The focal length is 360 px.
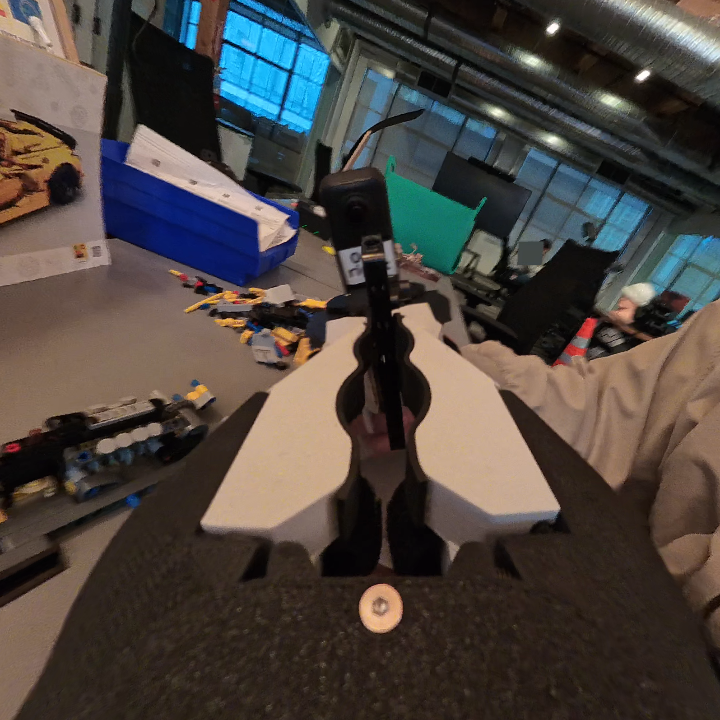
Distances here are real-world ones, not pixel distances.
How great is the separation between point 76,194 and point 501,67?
5631mm

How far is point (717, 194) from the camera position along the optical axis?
4.538m

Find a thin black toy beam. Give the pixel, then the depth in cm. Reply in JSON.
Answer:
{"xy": [385, 372], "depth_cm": 13.8}

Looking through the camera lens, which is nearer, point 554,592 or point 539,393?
point 554,592

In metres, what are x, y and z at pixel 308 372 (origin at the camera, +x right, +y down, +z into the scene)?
(-0.014, 0.004, 0.104)

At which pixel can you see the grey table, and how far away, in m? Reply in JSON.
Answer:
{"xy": [96, 344], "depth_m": 0.327}

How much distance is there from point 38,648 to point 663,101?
5.981m

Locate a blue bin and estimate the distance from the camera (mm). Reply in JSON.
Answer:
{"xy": [190, 222], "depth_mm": 508}

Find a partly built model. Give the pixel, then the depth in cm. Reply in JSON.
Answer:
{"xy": [96, 433], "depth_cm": 20.7}

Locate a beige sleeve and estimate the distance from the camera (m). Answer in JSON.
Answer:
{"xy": [659, 391], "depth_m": 0.348}

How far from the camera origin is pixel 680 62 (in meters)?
2.643

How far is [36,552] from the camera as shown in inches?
6.95

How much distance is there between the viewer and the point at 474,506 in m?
0.065

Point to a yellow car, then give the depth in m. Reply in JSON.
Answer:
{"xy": [16, 175], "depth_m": 0.333}

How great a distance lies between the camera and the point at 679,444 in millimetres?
312

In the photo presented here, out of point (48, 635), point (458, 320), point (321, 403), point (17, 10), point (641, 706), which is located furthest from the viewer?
point (458, 320)

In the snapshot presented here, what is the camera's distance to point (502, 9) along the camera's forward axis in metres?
3.874

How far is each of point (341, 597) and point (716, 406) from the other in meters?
0.396

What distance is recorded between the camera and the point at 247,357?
39.1 centimetres

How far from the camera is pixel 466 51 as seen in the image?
439.0 cm

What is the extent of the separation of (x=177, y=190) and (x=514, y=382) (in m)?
0.477

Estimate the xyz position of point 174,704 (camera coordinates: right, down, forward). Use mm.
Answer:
(-21, 39, 44)

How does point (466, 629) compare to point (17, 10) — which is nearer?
point (466, 629)
